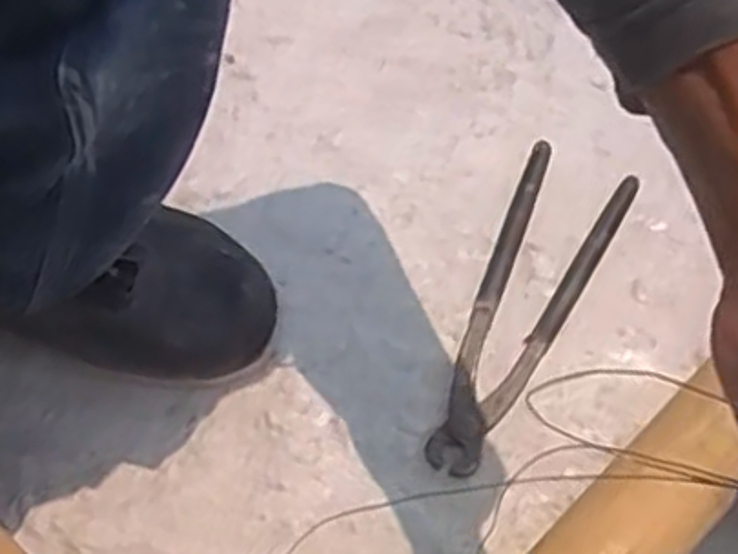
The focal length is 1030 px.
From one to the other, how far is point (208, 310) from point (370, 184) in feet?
0.458

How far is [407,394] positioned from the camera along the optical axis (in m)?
0.614

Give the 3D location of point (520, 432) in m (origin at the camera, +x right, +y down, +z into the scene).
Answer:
(0.089, 0.092, 0.604)

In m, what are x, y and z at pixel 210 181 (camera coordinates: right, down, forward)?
(-0.102, -0.062, 0.662)

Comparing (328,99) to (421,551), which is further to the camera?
(328,99)

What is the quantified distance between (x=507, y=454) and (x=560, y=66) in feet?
0.901

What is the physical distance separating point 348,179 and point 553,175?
13.5 centimetres

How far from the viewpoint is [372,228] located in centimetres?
65.6

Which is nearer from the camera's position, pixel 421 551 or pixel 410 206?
pixel 421 551

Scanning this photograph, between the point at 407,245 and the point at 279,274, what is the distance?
0.083 m

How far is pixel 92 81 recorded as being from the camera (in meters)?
0.323

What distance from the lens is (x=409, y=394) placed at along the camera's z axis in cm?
61.4

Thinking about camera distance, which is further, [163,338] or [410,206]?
[410,206]

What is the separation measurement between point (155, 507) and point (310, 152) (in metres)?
0.248

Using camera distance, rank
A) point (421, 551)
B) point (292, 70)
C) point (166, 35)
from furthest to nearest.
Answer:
point (292, 70) > point (421, 551) > point (166, 35)

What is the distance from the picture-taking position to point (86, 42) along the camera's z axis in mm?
312

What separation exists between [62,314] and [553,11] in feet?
1.297

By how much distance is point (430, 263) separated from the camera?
0.647 m

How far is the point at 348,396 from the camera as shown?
0.616 meters

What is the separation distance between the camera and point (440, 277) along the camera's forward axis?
2.110 feet

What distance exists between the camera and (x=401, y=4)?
0.729m

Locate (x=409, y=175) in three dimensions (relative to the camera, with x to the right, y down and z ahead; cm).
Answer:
(2.6, -6.6, 66.9)

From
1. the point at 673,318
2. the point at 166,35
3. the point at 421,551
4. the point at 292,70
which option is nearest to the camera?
the point at 166,35
